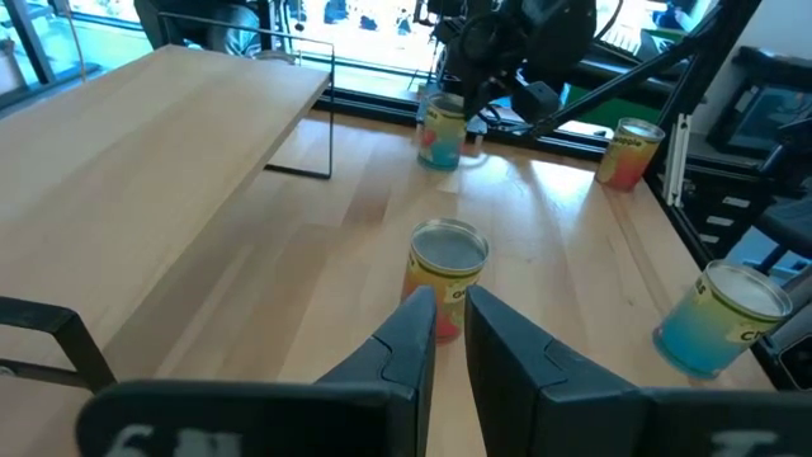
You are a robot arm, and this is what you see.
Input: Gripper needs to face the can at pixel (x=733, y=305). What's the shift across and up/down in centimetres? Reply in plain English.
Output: Move the gripper 26.5cm to the right and 12.1cm down.
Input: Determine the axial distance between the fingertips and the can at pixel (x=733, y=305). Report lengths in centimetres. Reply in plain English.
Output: 20.9cm forward.
